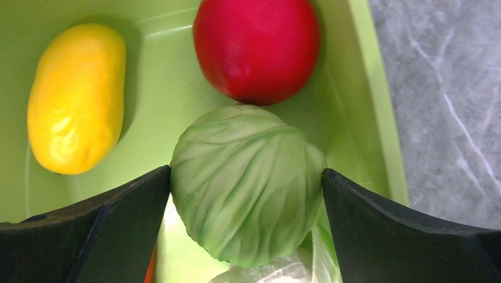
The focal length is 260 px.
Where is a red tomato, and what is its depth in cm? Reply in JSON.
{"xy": [256, 35], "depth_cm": 13.3}
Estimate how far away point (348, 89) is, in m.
0.149
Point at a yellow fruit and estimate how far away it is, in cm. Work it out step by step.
Position in the image: (75, 103)
Opposite edges: (72, 173), (79, 24)
Apparent size = √((79 − 72)² + (173 − 24)²) = 149 px
Real size ≈ 11.1 cm
Distance = focal length × real size / apparent size = 260 × 11.1 / 149 = 19.4 cm
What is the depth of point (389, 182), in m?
0.126
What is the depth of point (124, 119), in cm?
22.6
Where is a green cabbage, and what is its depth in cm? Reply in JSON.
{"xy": [247, 165], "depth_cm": 12.4}
